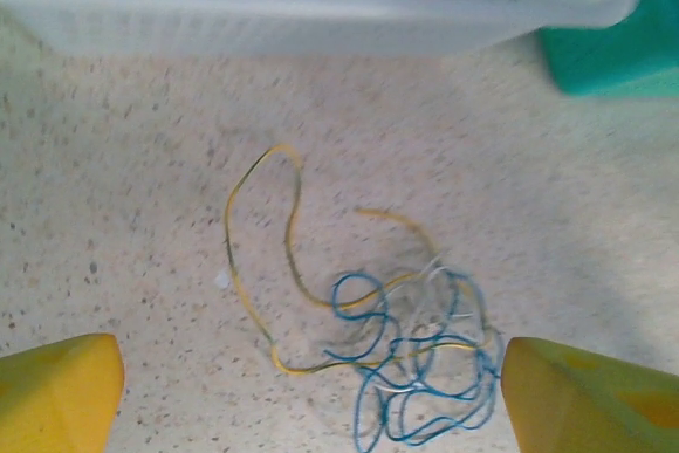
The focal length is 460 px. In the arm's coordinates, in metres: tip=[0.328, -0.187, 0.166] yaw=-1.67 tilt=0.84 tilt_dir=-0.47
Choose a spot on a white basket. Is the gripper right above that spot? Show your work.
White basket: pixel (302, 4)
Spot straight below the gripper: (200, 343)
Gap right in the picture: about 0.013 m
Gap up in the picture: about 0.124 m
Picture right, in the arm's axes = (cos(yaw), sin(yaw)) = (cos(-1.67), sin(-1.67)) = (-0.099, -0.995)
Picture up, in the arm's axes = (-sin(yaw), cos(yaw)) = (0.995, -0.099)
Move = gap right * picture right + gap up * picture up = 0.013 * (-0.099, -0.995) + 0.124 * (0.995, -0.099) = (0.122, -0.025) m
New position = tip + move = (0.328, -0.187) + (0.122, -0.025) = (0.450, -0.212) m
Distance to move = sqrt(0.122^2 + (-0.025)^2) = 0.125 m
Lined up (within 0.02 m)? 0.125 >= 0.02, so no
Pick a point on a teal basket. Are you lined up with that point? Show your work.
Teal basket: pixel (628, 59)
Spot straight below the gripper: (200, 343)
Gap right in the picture: about 0.249 m
Gap up in the picture: about 0.176 m
Picture right, in the arm's axes = (cos(yaw), sin(yaw)) = (cos(-1.67), sin(-1.67)) = (-0.099, -0.995)
Picture up, in the arm's axes = (-sin(yaw), cos(yaw)) = (0.995, -0.099)
Move = gap right * picture right + gap up * picture up = 0.249 * (-0.099, -0.995) + 0.176 * (0.995, -0.099) = (0.150, -0.265) m
New position = tip + move = (0.328, -0.187) + (0.150, -0.265) = (0.478, -0.452) m
Distance to move = sqrt(0.150^2 + (-0.265)^2) = 0.305 m
Lined up (within 0.02 m)? 0.305 >= 0.02, so no
